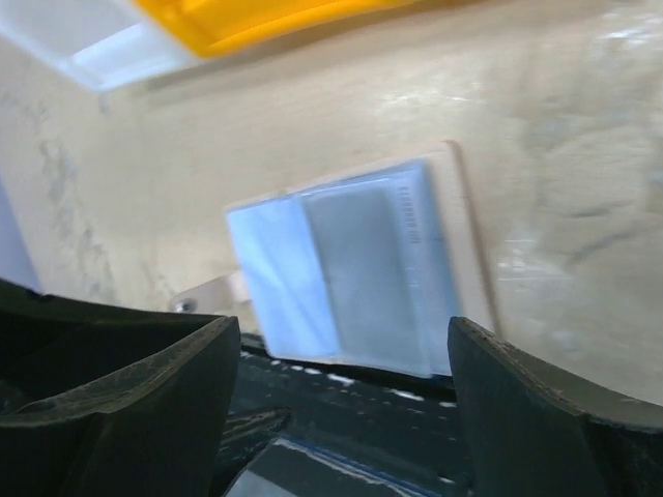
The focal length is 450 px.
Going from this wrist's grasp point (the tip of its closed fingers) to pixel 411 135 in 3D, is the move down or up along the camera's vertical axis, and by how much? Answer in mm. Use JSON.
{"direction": "up", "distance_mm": 76}

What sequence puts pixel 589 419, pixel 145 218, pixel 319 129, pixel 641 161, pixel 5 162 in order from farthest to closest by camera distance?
1. pixel 5 162
2. pixel 145 218
3. pixel 319 129
4. pixel 641 161
5. pixel 589 419

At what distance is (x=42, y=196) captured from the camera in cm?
50.3

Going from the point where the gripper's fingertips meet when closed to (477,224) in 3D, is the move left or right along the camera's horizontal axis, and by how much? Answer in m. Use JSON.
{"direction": "right", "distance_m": 0.056}

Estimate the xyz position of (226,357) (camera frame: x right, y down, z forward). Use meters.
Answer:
(-0.031, 0.032, 0.133)

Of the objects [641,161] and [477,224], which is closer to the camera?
[641,161]

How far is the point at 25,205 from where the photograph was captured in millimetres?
552

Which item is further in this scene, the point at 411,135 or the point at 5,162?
the point at 5,162

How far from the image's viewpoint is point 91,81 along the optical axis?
0.278 m

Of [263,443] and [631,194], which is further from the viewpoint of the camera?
[263,443]

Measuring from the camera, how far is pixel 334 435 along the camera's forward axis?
0.281 m

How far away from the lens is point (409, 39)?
177 mm

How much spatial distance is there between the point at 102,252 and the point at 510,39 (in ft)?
1.351

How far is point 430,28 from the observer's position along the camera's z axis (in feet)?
0.560

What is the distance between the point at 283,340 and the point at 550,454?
21.7cm

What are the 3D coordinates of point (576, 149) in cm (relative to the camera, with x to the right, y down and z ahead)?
(8.3, -3.4, 15.0)

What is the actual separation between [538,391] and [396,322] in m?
0.132

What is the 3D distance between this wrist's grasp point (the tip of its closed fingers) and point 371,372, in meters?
0.106

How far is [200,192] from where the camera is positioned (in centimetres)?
30.2

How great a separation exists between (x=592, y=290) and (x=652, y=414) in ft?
0.343

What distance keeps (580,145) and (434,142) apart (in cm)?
5.5

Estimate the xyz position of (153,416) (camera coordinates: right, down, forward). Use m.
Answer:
(-0.033, 0.031, 0.084)

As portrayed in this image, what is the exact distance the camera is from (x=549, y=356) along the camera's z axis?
178 mm

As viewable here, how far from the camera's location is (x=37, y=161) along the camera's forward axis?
0.479 m

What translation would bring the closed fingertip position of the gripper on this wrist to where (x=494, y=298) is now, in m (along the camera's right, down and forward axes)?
(0.065, -0.007, 0.038)

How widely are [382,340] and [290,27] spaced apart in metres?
0.145

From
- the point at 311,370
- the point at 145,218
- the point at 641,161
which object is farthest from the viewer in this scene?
the point at 145,218
